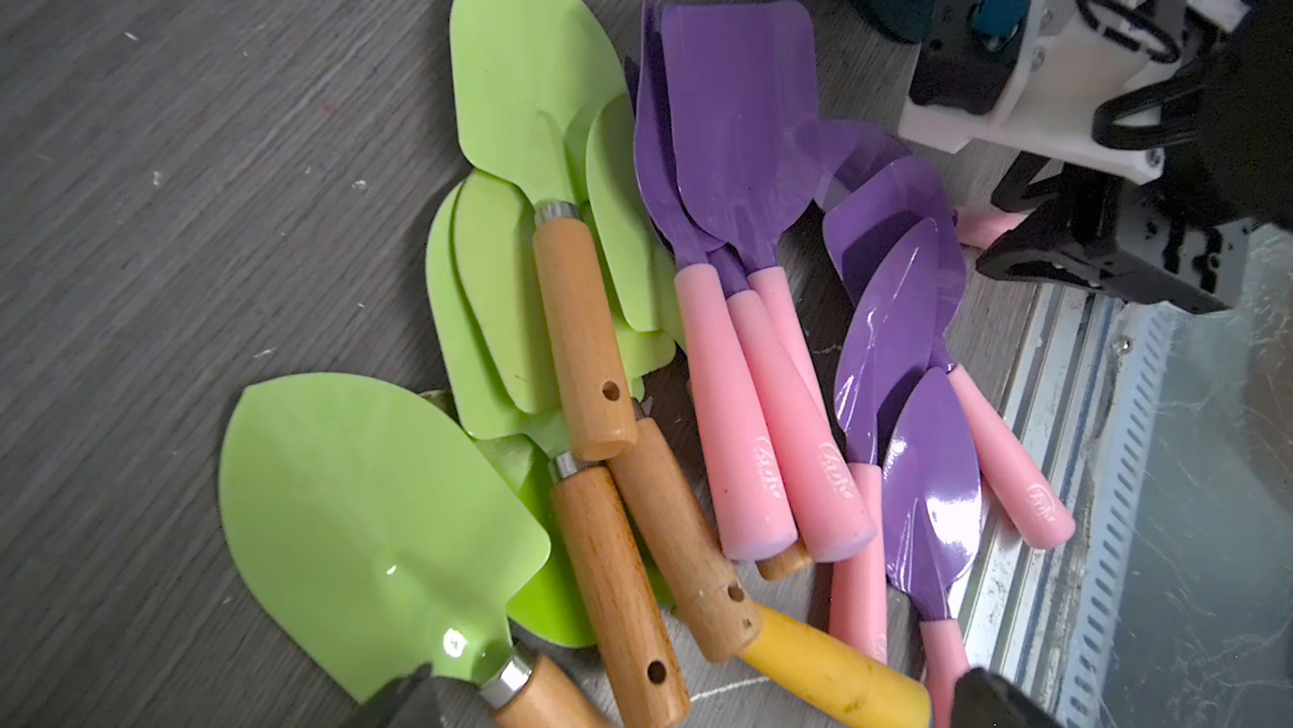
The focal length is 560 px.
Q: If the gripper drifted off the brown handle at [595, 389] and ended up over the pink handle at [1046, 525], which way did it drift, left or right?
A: Right
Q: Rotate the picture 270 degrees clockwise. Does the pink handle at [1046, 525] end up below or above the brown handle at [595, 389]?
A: Above
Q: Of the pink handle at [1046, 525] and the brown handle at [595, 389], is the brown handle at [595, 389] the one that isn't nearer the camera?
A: No
